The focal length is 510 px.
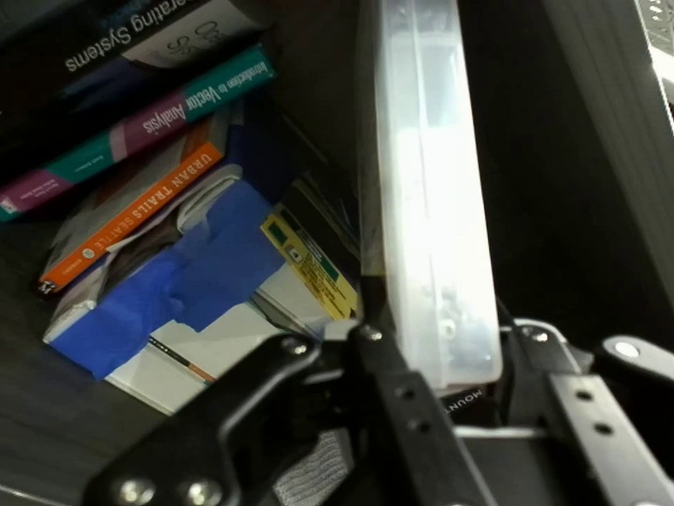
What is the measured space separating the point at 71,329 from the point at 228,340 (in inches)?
4.14

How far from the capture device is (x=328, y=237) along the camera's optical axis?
37.4 centimetres

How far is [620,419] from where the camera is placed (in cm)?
9.1

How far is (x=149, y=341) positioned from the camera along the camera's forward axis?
1.200 ft

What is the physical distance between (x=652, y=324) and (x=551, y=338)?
24.9 centimetres

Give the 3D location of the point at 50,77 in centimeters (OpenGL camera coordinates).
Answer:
(-17.3, 10.6, -31.0)

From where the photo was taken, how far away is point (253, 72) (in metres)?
0.341

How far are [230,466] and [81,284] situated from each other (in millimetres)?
319

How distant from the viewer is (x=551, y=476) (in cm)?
8.6

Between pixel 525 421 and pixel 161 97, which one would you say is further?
pixel 161 97

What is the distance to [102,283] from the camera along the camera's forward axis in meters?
0.348

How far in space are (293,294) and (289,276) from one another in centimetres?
1.8

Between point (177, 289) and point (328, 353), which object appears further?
point (177, 289)

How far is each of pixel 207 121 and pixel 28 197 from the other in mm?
145

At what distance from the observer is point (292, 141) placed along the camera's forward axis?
49.0 centimetres

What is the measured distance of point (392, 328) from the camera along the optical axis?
0.133 metres

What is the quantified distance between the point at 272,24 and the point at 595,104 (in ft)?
0.768

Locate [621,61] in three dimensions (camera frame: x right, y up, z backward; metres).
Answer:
(0.099, 0.067, -0.180)

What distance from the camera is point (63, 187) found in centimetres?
37.1

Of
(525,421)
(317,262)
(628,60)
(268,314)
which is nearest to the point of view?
(525,421)

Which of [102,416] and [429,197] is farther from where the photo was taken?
[102,416]

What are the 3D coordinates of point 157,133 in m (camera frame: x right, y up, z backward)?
(-0.125, 0.083, -0.356)

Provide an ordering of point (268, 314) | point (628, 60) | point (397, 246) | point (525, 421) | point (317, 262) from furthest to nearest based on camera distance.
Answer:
1. point (268, 314)
2. point (317, 262)
3. point (628, 60)
4. point (397, 246)
5. point (525, 421)
